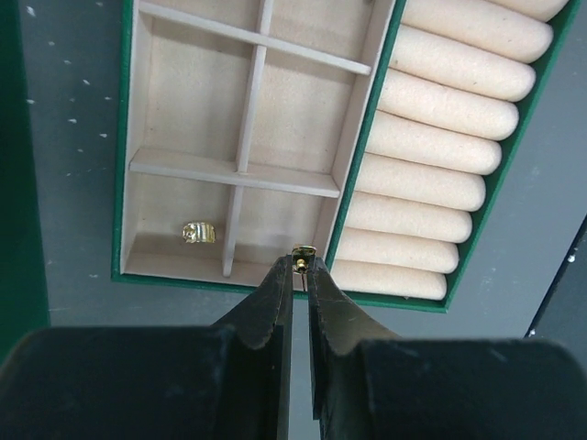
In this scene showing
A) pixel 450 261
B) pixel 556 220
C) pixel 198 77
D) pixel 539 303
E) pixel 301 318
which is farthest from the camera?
pixel 539 303

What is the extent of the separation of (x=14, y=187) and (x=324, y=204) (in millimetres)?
121

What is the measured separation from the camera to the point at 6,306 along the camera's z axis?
134mm

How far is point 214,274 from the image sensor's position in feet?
0.509

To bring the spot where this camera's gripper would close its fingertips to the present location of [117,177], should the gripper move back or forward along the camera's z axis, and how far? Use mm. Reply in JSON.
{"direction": "back", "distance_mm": 21}

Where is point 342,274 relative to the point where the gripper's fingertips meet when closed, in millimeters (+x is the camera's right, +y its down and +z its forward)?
(19, 5, 14)

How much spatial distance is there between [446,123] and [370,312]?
108 mm

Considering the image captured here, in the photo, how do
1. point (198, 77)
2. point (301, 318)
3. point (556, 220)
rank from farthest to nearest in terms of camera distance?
point (556, 220), point (198, 77), point (301, 318)

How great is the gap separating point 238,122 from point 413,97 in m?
0.069

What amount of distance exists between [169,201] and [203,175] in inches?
1.10

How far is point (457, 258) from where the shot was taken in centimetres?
17.0

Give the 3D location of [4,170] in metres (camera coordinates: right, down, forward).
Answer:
(-0.104, -0.018, 0.126)

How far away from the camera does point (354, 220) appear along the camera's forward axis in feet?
0.502

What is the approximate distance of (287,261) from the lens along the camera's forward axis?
0.448 ft

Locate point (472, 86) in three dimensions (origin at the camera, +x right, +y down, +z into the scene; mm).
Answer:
(69, -53, 139)

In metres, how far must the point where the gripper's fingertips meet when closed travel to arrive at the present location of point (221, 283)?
0.035

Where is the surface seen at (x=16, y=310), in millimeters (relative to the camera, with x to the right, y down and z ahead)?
(-112, 36, 141)

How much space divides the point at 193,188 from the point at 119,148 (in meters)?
0.035

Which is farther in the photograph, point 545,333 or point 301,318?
point 545,333

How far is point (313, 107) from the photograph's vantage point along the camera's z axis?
14.7cm

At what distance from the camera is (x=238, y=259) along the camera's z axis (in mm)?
168

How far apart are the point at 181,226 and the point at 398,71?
10.9 cm

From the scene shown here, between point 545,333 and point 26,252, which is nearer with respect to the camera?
point 26,252

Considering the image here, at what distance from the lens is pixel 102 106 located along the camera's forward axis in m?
0.139

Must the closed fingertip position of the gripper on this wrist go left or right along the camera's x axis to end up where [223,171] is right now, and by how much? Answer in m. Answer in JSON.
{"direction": "left", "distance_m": 0.030}

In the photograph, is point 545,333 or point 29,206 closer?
point 29,206

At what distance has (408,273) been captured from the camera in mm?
170
